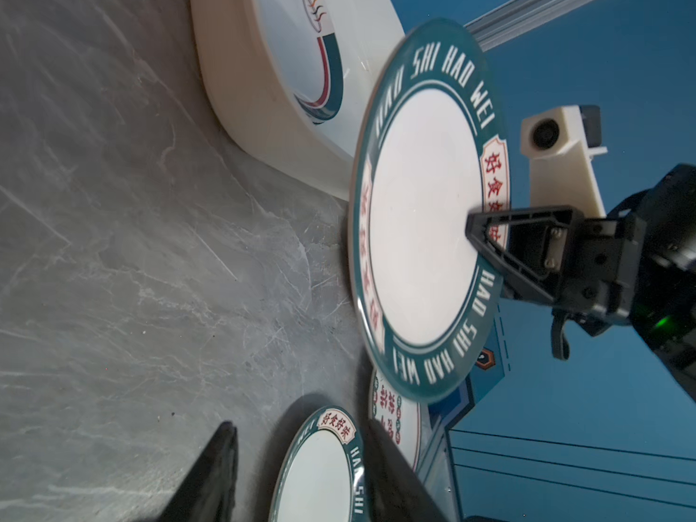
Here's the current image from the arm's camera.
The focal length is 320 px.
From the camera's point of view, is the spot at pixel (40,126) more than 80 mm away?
yep
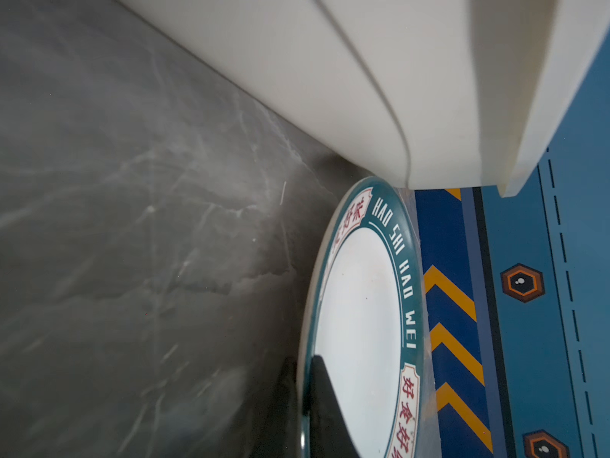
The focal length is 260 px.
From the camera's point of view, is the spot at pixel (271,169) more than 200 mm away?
nope
